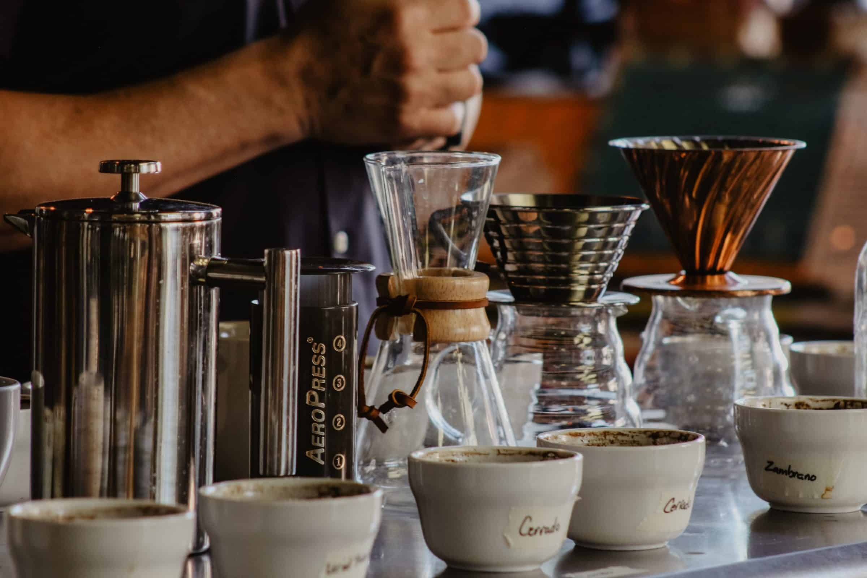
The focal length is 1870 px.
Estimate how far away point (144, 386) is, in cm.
95.4
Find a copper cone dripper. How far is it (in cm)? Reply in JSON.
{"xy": [707, 197], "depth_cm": 128.9}
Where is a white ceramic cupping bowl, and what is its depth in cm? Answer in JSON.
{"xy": [494, 503], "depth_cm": 94.9}
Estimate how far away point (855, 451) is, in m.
1.10
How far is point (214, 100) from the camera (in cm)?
148.6
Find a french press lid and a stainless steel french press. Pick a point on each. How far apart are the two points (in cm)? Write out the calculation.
French press lid: at (129, 200), depth ≈ 95.8 cm
Stainless steel french press: at (144, 344), depth ≈ 95.3 cm
Difference in the image plane ≈ 7.4 cm
Depth difference = 95.8 - 95.3 = 0.5 cm
Total distance = √(difference in the image plane² + depth difference²) = √(7.4² + 0.5²) = 7.4 cm
